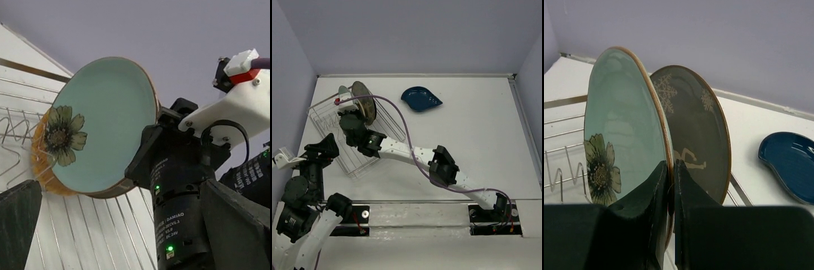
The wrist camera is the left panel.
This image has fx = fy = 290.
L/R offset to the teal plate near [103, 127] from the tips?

3.3 centimetres to the left

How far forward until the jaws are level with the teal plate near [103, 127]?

20.5 centimetres

